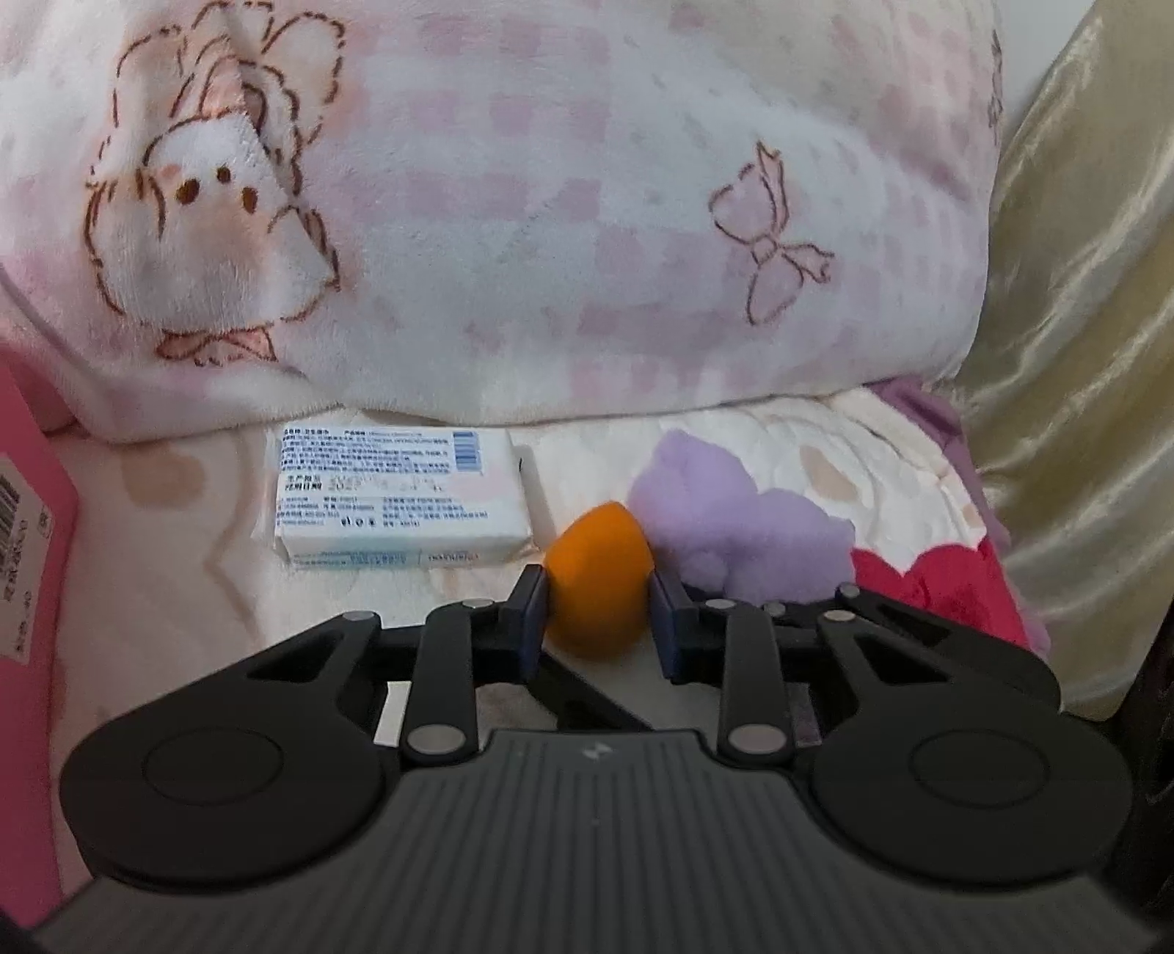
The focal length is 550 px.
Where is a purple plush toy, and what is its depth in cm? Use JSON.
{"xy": [734, 522], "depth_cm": 17.4}
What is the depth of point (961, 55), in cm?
19.4
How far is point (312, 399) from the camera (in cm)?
17.0
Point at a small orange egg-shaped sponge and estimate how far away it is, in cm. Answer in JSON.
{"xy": [599, 580], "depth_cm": 14.7}
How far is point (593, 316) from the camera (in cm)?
19.6
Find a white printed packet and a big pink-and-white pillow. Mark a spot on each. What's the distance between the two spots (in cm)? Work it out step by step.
White printed packet: pixel (397, 507), depth ~ 15.4 cm
Big pink-and-white pillow: pixel (551, 221), depth ~ 17.1 cm
Offset across the image ~ 10.3 cm
Depth offset = 17.1 - 15.4 = 1.7 cm
Total distance = sqrt(offset across the image**2 + depth offset**2) = sqrt(10.3**2 + 1.7**2) = 10.4 cm
